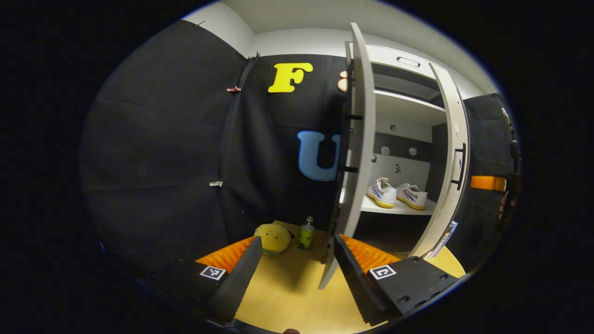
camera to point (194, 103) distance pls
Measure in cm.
About 58.4 cm

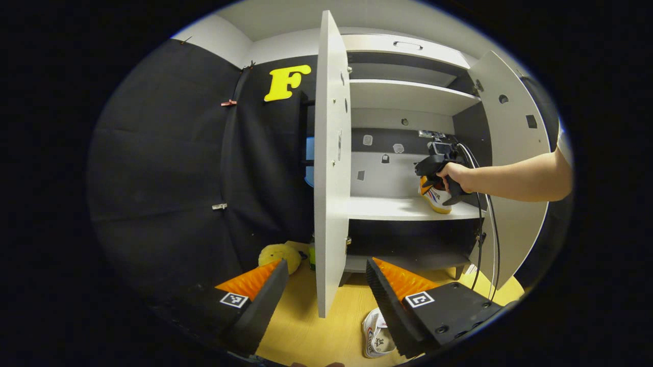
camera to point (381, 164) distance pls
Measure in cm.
About 65.6 cm

